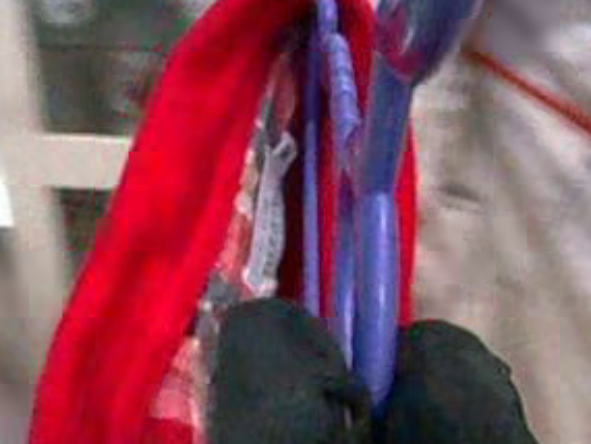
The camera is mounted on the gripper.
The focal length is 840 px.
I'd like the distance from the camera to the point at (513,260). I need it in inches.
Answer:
15.2 inches
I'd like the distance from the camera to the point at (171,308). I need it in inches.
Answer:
6.1 inches
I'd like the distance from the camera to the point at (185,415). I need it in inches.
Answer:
5.7 inches
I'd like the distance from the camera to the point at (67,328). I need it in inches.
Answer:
5.8 inches
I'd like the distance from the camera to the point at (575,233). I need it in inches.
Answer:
14.5 inches
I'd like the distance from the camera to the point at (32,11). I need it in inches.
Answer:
33.8 inches
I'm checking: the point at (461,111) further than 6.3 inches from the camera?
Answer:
yep
